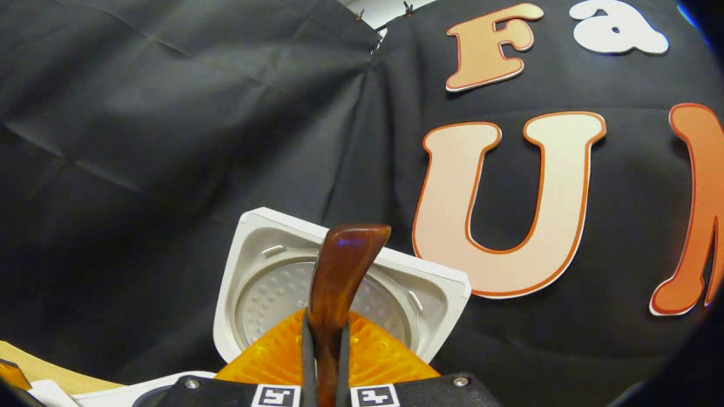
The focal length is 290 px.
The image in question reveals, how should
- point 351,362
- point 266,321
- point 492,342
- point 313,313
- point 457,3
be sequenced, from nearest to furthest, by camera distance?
point 351,362
point 313,313
point 266,321
point 492,342
point 457,3

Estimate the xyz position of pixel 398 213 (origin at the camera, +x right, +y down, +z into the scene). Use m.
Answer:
(0.068, 0.022, 0.514)

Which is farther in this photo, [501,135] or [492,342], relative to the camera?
[501,135]

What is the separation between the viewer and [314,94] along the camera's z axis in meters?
0.723

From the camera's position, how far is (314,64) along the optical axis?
727 millimetres

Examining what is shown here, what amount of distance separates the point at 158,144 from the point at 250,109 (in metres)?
0.238

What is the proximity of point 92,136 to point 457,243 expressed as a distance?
739 millimetres

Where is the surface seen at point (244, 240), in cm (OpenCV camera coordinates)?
(-10.5, 4.0, 23.4)

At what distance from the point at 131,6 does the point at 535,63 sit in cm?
91.9

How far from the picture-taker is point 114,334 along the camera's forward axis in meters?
0.416

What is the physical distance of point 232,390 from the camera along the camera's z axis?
60 mm

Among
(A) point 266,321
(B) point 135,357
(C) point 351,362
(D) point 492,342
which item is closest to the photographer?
(C) point 351,362

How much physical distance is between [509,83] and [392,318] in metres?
0.451

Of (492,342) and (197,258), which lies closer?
(492,342)

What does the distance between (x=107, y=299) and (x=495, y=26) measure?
1.176 metres

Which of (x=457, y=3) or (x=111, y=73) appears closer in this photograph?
(x=111, y=73)

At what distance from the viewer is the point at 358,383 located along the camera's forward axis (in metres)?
0.079

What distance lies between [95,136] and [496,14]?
0.984 metres

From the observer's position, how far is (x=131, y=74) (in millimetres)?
396

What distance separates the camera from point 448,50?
1.838 ft

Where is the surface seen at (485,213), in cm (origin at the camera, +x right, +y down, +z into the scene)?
(17.6, 1.9, 36.9)

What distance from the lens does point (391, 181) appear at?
0.563m

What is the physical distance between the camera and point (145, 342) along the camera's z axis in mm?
465
